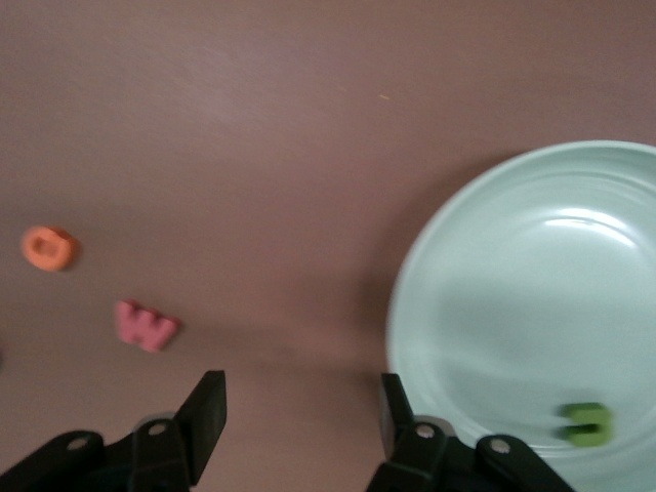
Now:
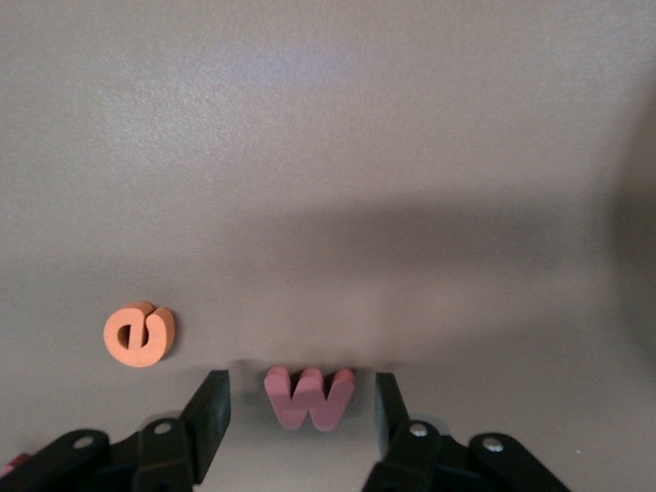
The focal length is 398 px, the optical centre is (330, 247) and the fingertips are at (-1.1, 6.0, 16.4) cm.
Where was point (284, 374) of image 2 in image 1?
[129, 303]
